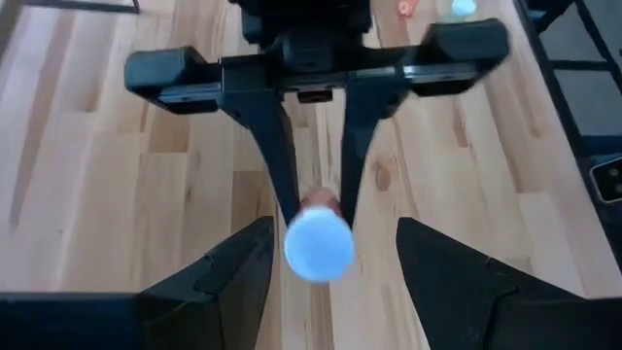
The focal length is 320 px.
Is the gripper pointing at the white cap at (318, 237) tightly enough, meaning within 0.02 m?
yes
